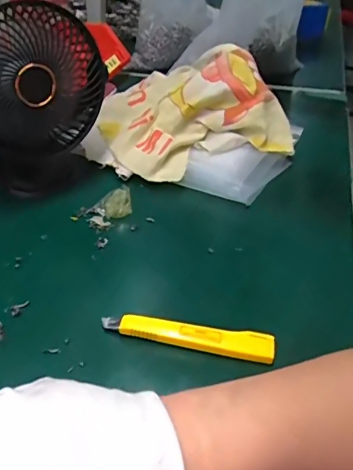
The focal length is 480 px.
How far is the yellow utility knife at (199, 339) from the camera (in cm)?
36.2
